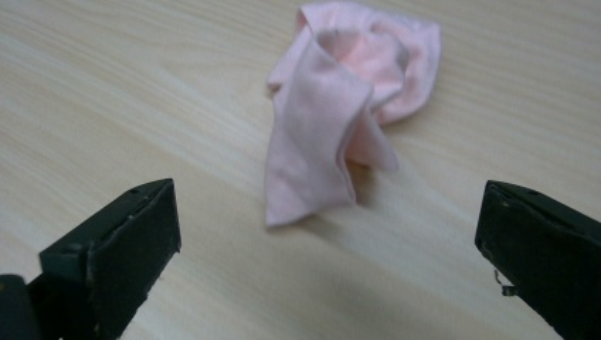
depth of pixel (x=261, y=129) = 7.5 inches
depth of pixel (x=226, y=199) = 6.8 inches
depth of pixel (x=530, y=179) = 6.9 inches
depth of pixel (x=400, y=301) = 5.9 inches
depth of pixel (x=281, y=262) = 6.2 inches
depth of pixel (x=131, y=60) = 8.6 inches
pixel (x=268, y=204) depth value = 6.5 inches
